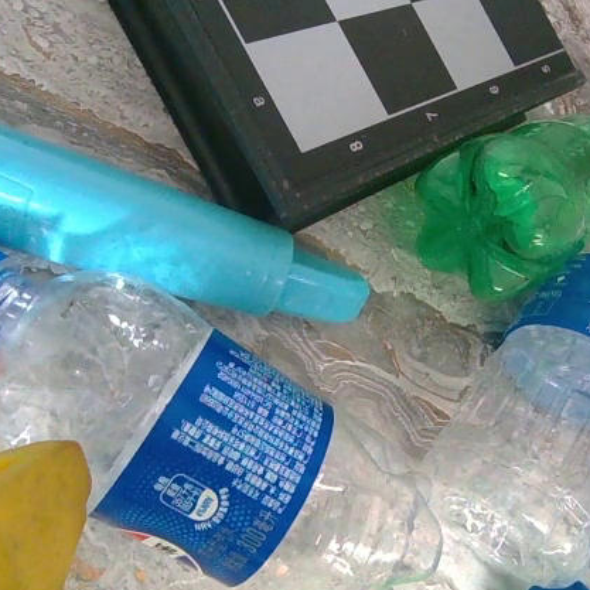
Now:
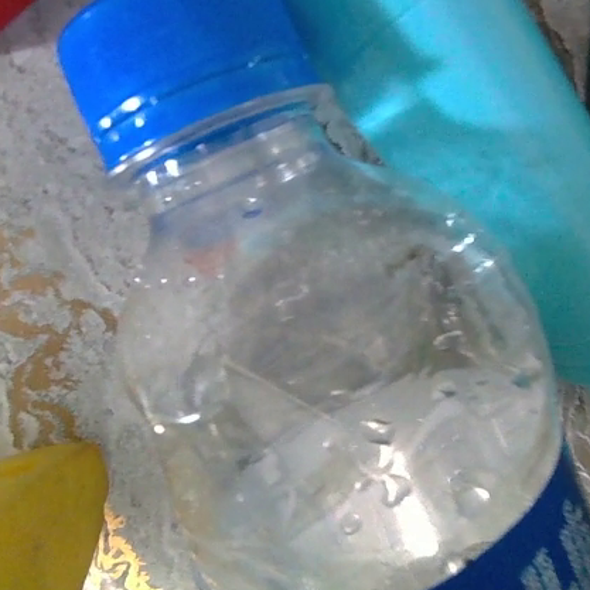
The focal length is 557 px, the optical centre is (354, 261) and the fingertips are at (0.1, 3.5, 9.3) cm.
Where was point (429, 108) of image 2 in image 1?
[73, 236]
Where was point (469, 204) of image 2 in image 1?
[125, 264]
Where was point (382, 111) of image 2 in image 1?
[54, 248]
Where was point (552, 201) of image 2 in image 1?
[165, 237]
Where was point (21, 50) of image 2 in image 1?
out of view
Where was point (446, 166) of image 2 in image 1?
[103, 254]
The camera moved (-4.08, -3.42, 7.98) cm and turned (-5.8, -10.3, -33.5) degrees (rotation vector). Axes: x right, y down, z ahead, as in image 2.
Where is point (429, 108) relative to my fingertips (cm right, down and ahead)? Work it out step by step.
Match in image 1: (73, 236)
Lens distortion: small
Without the rotation = (73, 236) rotated by (5.8, 10.3, 33.5) degrees = (252, 68)
Parallax in x = 252 - 429 = -177 px
Pixels from centre = 252 - 354 = -102 px
Depth = (focal length * move right - pixels from centre * move ahead) / parallax = (557 * (-4.08) - (-102) * 7.98) / (-177) = (-2272.56 - (-813.96)) / (-177) = -1458.6 / (-177) = 8.2 cm
Right of the camera = (x - centre x) * depth / focal length = (429 - 354) * 8.2 / 557 = 1.1 cm
Down from the camera = (y - centre y) * depth / focal length = (108 - 261) * 8.2 / 557 = -2.3 cm
Offset = (right, down, depth) - fingertips = (1.1, -2.3, 8.2) - (0.1, 3.5, 9.3) = (1.0, -5.8, -1.1) cm
Is that point where the fingertips would close? no
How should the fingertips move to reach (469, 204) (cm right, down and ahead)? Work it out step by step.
Match in image 1: (125, 264)
Lens distortion: small
Without the rotation = (125, 264) rotated by (5.8, 10.3, 33.5) degrees = (278, 117)
Parallax in x = 278 - 469 = -191 px
Pixels from centre = 278 - 354 = -76 px
Depth = (focal length * move right - pixels from centre * move ahead) / parallax = (557 * (-4.08) - (-76) * 7.98) / (-191) = (-2272.56 - (-606.48)) / (-191) = -1666.08 / (-191) = 8.7 cm
Right of the camera = (x - centre x) * depth / focal length = (469 - 354) * 8.7 / 557 = 1.8 cm
Down from the camera = (y - centre y) * depth / focal length = (204 - 261) * 8.7 / 557 = -0.9 cm
Offset = (right, down, depth) - fingertips = (1.8, -0.9, 8.7) - (0.1, 3.5, 9.3) = (1.7, -4.4, -0.6) cm
Is that point where the fingertips would close? no
